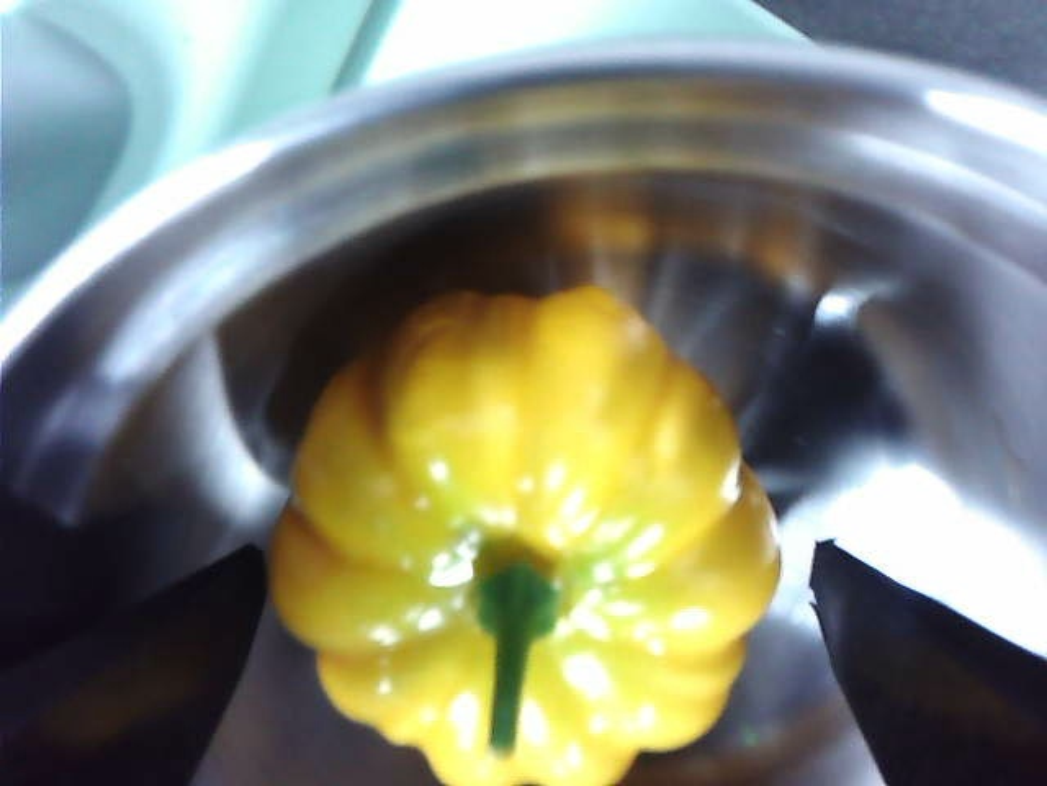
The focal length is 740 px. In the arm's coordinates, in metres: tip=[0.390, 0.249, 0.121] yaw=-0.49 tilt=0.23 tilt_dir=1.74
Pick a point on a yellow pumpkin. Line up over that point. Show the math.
Yellow pumpkin: pixel (524, 475)
Spot straight below the gripper: (542, 568)
Offset right in the picture ≈ 0.000 m
Offset up in the picture ≈ 0.025 m
Picture right, in the arm's axes = (cos(yaw), sin(yaw)) = (cos(-0.49), sin(-0.49)) = (0.882, -0.471)
Picture up, in the arm's axes = (-sin(yaw), cos(yaw)) = (0.471, 0.882)
Move = offset right × picture right + offset up × picture up = 0.000 × (0.882, -0.471) + 0.025 × (0.471, 0.882) = (0.012, 0.022) m
Goal = tip + move = (0.390, 0.249) + (0.012, 0.022) = (0.402, 0.271) m
Distance to move = √(0.012² + 0.022²) = 0.025 m
Lined up already (within 0.02 m)? 0.025 ≥ 0.02, so no
